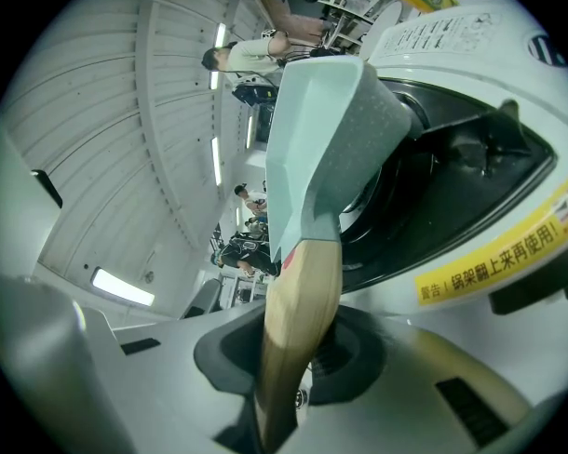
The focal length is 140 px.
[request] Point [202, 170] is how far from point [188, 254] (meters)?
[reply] 2.33
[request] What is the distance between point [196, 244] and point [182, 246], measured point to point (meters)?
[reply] 0.40
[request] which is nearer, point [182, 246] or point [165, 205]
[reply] point [165, 205]
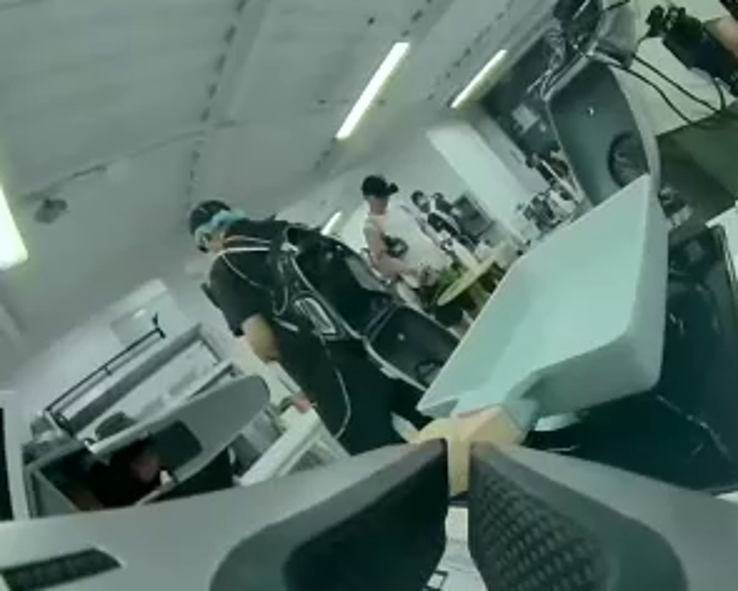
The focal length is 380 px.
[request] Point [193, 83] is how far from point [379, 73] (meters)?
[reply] 1.65
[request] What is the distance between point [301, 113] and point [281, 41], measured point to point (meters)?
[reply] 1.18
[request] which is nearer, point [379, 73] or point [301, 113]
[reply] point [379, 73]
